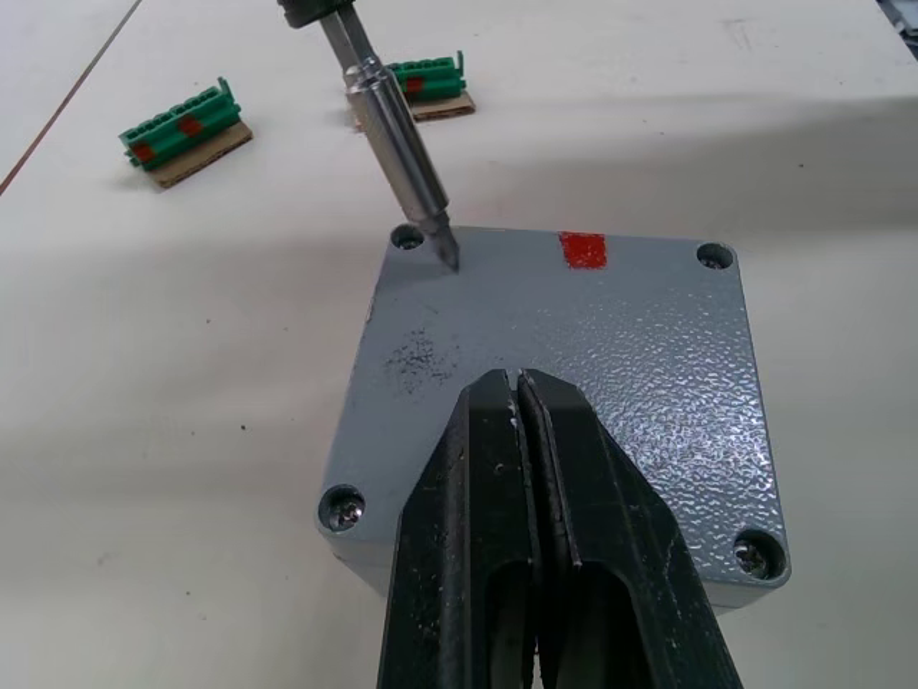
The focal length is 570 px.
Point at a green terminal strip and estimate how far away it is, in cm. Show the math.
Location: (190, 122)
Edges: (128, 157), (233, 97)
Apparent size = √((233 − 128)² + (157 − 97)²) = 121 px
Actual size ≈ 4.8 cm
Distance = focal length × actual size ÷ apparent size = 570 × 4.8 ÷ 121 = 22.6 cm
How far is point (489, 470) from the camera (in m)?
0.069
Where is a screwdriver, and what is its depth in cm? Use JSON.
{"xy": [375, 94], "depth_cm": 10.2}
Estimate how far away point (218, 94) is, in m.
0.229
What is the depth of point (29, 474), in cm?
15.7
